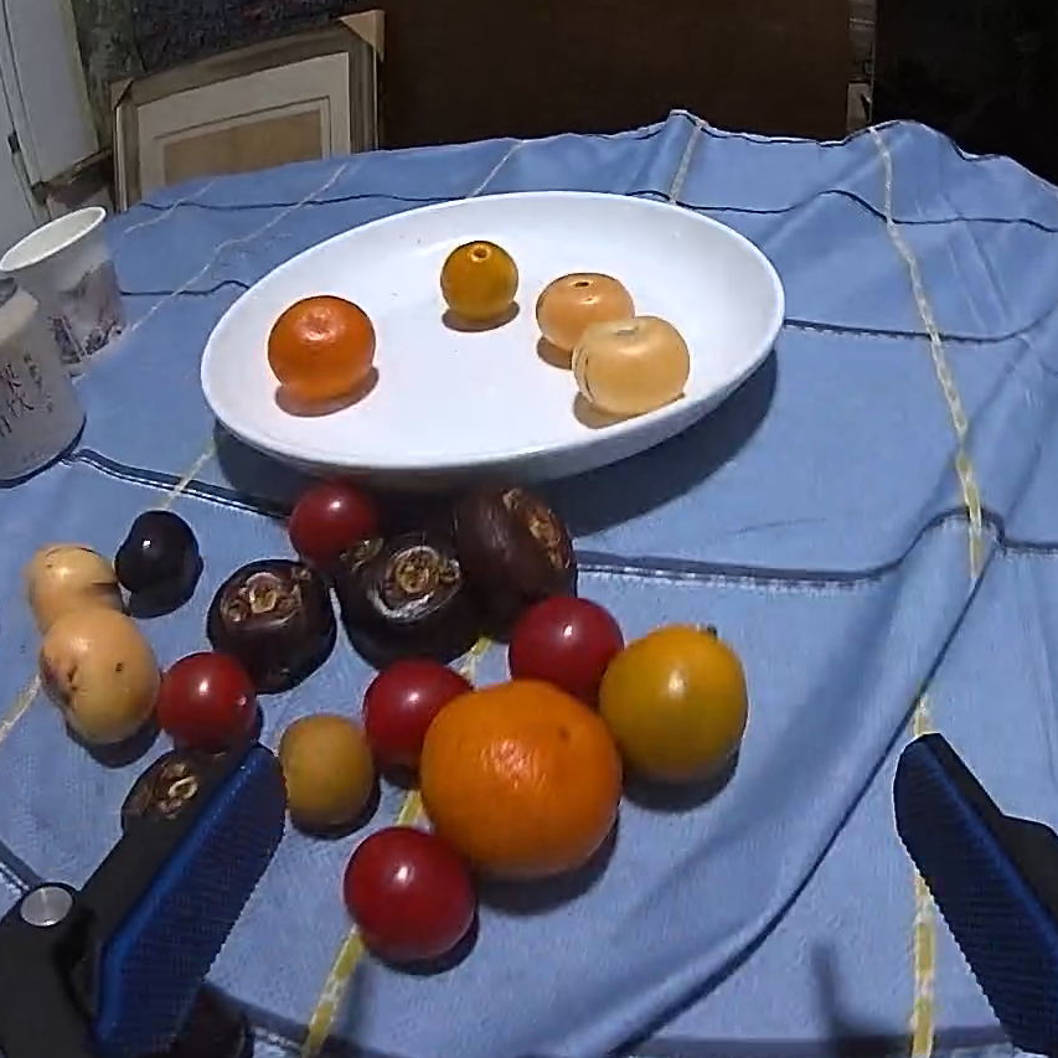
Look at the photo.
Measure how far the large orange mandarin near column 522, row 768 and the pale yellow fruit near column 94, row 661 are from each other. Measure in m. Roughly 0.136 m in a straight line.
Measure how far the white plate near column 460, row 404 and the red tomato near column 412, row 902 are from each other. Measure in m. Roughly 0.207 m in a straight line.
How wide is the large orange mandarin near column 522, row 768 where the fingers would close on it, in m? Around 0.044 m across.
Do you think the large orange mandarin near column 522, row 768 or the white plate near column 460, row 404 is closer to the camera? Looks like the large orange mandarin.
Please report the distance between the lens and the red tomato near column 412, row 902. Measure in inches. Looks like 5.7 in.
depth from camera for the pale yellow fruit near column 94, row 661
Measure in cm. 18.7 cm, roughly.
